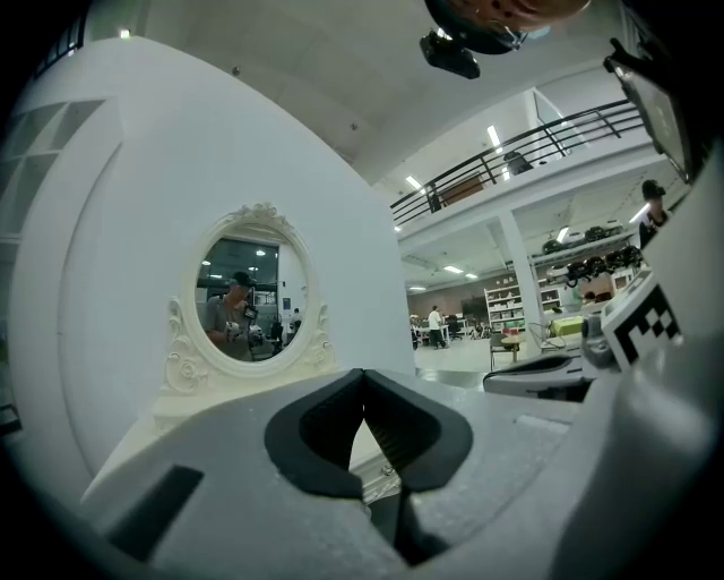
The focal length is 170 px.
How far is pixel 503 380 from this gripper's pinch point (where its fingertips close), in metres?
0.128

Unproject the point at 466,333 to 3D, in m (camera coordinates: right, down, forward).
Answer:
(3.562, 1.588, 5.214)

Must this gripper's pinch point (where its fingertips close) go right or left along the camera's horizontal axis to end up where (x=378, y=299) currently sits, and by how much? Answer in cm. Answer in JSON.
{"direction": "right", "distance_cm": 9.3}

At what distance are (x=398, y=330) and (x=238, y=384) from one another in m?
0.985

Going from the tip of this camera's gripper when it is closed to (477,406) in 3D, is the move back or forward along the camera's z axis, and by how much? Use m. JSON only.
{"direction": "back", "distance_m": 0.055}

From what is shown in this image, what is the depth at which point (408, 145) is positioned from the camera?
11.766ft

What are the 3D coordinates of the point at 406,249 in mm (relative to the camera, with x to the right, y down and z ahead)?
(1033, -885, 3883)

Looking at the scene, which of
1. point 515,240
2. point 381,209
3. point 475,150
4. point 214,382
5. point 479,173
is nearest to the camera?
point 214,382

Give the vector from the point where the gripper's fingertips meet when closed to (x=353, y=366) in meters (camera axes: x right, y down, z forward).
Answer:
(-0.055, 0.355, 0.721)

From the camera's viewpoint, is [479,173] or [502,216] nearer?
[502,216]

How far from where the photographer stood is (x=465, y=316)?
535.1 cm

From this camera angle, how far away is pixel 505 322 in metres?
5.017

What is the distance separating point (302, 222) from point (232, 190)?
1.174ft

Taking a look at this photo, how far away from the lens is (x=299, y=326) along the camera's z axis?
725 millimetres

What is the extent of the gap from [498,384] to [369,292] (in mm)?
921

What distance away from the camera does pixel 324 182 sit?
0.969 m

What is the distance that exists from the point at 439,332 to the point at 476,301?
169.9 cm

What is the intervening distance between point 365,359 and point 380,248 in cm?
77.5

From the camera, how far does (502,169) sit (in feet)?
7.794

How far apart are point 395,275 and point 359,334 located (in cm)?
58.3

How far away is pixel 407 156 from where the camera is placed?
3792mm

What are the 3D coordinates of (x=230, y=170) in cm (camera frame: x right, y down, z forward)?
(-60.2, -53.2, 56.6)

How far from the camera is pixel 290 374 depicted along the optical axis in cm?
62.0

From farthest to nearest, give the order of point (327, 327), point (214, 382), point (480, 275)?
point (480, 275) → point (327, 327) → point (214, 382)

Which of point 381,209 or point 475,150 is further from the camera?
point 475,150

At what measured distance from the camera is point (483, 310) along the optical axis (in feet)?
17.007
